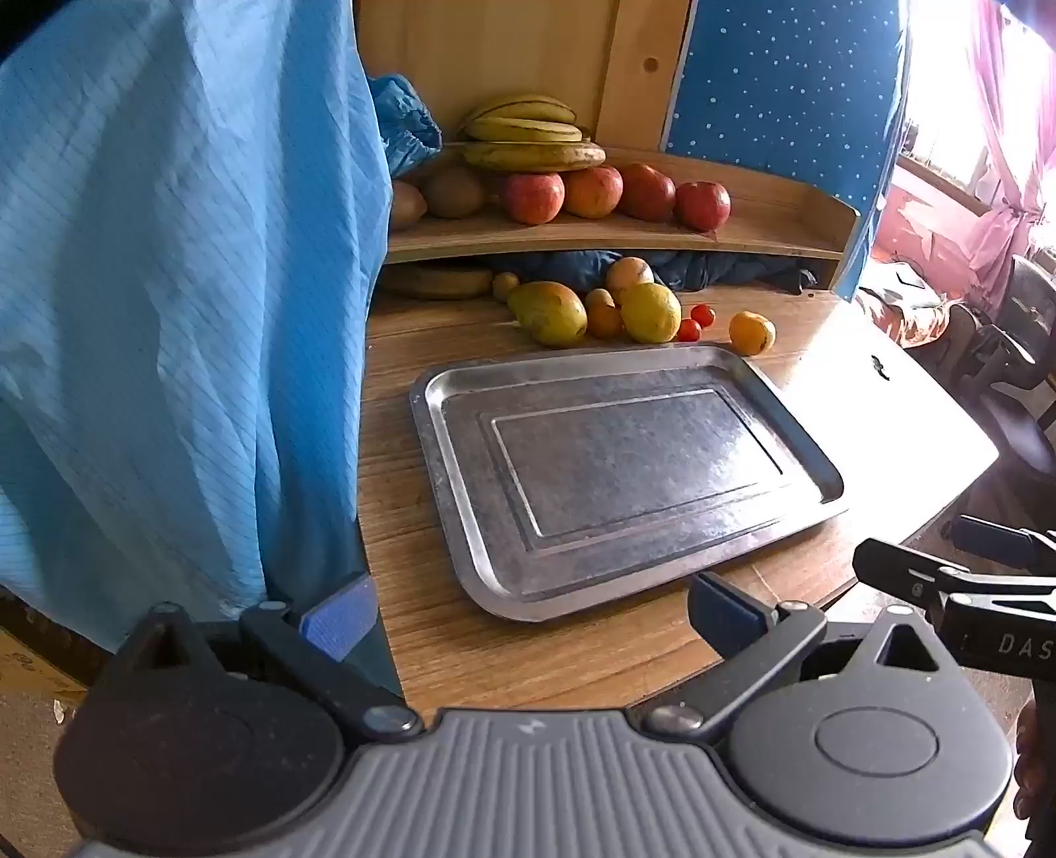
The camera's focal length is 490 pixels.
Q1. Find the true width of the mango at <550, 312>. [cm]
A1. My estimate is 5.9 cm.

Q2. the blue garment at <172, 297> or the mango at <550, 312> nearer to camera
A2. It's the blue garment.

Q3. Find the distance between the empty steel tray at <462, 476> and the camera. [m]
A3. It's 0.297 m away.

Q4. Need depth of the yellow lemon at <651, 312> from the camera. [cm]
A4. About 39.0 cm from the camera.

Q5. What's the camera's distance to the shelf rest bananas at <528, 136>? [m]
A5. Close to 0.375 m.

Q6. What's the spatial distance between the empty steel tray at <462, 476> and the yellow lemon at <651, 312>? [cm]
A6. Roughly 21.6 cm in a straight line.

